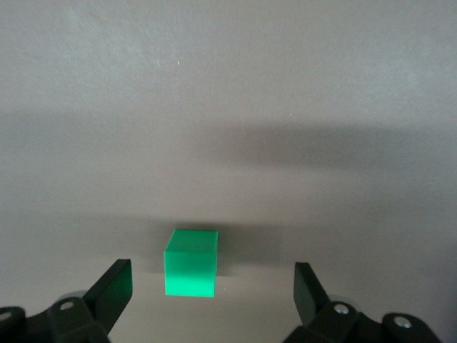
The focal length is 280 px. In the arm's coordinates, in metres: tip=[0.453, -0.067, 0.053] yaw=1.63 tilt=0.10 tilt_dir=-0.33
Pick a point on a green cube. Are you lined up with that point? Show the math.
Green cube: at (191, 263)
Where the gripper would land: (216, 262)
Error right in the picture ≈ -0.017 m
Error up in the picture ≈ -0.001 m
Picture right, in the arm's axes = (cos(yaw), sin(yaw)) = (cos(1.63), sin(1.63)) = (-0.059, 0.998)
Picture up, in the arm's axes = (-sin(yaw), cos(yaw)) = (-0.998, -0.059)
Move = error right × picture right + error up × picture up = -0.017 × (-0.059, 0.998) + (-0.001) × (-0.998, -0.059) = (0.002, -0.017) m
Goal = tip + move = (0.453, -0.067) + (0.002, -0.017) = (0.455, -0.084) m
Length of the move = √(0.002² + (-0.017)²) = 0.017 m
Lined up (within 0.02 m)? 0.017 < 0.02, so yes
